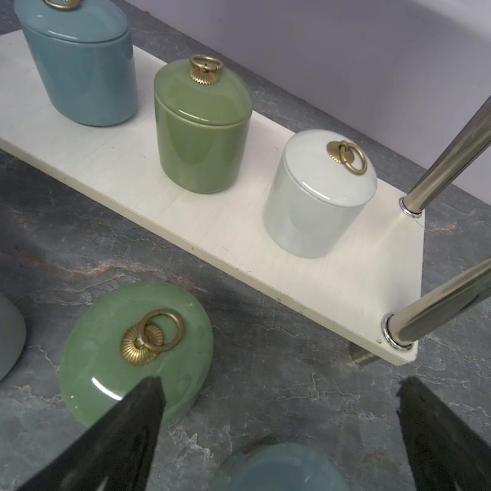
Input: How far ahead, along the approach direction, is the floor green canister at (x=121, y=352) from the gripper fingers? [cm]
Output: 4.3
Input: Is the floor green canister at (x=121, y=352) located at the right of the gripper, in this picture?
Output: no
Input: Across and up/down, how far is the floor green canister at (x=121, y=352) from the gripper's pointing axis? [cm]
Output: left: 8.5 / down: 2.9
